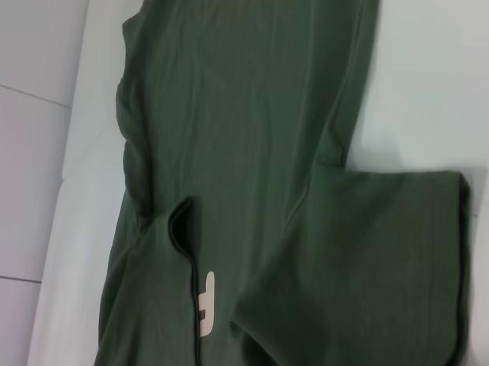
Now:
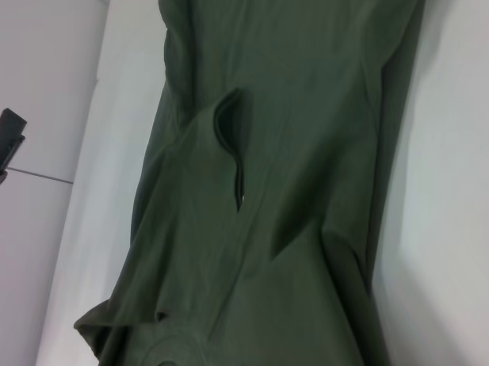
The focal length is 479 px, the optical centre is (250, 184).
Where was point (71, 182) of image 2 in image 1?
[39, 281]
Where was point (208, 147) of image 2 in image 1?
[166, 251]
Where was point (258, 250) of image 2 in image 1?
[213, 345]
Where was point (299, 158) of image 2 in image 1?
[240, 262]
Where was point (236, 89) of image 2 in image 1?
[187, 198]
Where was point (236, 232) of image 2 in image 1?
[194, 329]
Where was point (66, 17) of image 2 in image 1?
[31, 124]
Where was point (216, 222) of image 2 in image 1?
[176, 320]
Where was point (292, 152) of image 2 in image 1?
[235, 255]
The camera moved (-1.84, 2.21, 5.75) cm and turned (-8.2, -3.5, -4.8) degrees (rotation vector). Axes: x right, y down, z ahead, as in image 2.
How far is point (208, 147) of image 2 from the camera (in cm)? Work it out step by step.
Match in image 1: (166, 251)
Lens distortion: small
Corrected for the turn = (166, 251) rotated by (8.2, 3.5, 4.8) degrees = (194, 176)
Disparity in y = 176 - 147 = 29 px
Pixels from centre = 176 - 184 = -8 px
Depth = (focal length * move down - pixels from centre * move ahead) / disparity = (479 * 2.21 - (-8) * 5.75) / 29 = (1058.59 - (-46)) / 29 = 1104.59 / 29 = 38.1 cm
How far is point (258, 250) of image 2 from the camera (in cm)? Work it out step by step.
Match in image 1: (213, 345)
Lens distortion: small
Corrected for the turn = (213, 345) rotated by (8.2, 3.5, 4.8) degrees = (233, 269)
Disparity in x = 233 - 258 = -25 px
Pixels from centre = 233 - 250 = -17 px
Depth = (focal length * move right - pixels from centre * move ahead) / disparity = (479 * (-1.84) - (-17) * 5.75) / (-25) = (-881.36 - (-97.75)) / (-25) = -783.61 / (-25) = 31.3 cm
